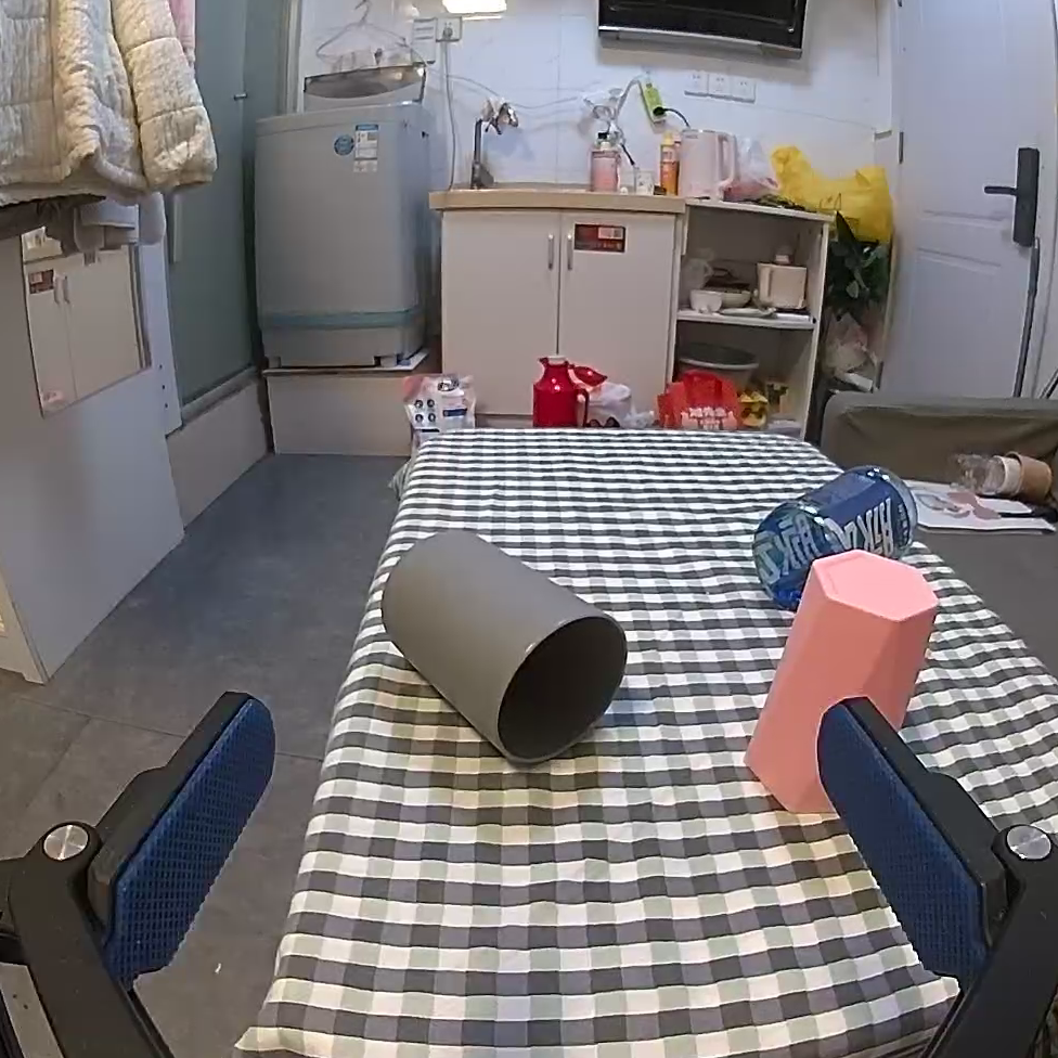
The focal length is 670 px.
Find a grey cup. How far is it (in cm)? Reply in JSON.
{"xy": [504, 643], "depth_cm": 25.0}
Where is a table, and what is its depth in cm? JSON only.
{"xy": [623, 941], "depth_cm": 19.2}
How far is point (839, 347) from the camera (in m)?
2.184
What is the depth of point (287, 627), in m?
1.212
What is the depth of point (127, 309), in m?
1.224
